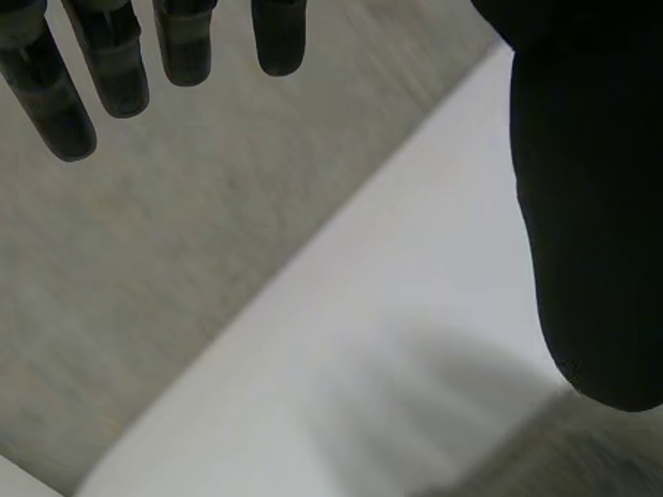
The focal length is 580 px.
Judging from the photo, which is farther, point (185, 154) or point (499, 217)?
point (185, 154)

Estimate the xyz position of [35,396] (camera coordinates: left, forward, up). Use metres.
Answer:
(0.299, 0.554, -0.150)

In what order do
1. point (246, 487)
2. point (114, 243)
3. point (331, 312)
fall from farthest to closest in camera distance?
point (114, 243) → point (331, 312) → point (246, 487)

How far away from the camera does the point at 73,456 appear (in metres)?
0.573

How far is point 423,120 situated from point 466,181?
0.194 m

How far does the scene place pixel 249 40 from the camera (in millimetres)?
558

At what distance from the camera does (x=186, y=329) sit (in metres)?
0.586

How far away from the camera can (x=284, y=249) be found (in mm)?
601

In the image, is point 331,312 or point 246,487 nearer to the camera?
point 246,487

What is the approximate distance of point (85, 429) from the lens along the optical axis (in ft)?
1.880

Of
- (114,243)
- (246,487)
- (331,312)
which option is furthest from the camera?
(114,243)

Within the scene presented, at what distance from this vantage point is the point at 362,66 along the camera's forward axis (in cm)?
59.4

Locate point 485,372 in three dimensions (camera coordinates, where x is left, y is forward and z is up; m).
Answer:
(-0.074, 0.278, -0.060)

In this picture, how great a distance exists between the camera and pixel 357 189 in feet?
2.005

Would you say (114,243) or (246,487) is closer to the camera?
(246,487)

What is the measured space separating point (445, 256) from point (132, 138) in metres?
0.326

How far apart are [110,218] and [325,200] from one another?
0.216 metres

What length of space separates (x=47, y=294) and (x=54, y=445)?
0.162 meters

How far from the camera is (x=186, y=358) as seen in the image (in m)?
0.590

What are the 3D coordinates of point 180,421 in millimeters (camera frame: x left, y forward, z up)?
(135, 496, -155)

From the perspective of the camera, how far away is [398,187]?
536mm

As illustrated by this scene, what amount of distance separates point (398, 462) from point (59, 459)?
45.3cm

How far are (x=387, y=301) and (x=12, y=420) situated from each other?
41.6 centimetres
